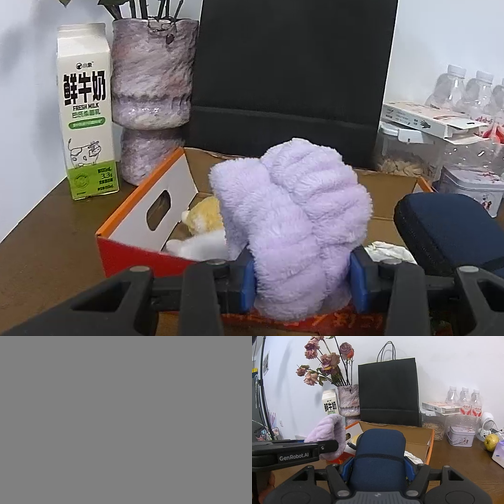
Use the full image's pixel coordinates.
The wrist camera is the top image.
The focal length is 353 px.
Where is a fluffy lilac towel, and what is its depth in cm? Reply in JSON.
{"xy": [298, 224], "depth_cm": 12.9}
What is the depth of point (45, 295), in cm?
24.7
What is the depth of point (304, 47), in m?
0.433
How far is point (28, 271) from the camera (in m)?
0.267
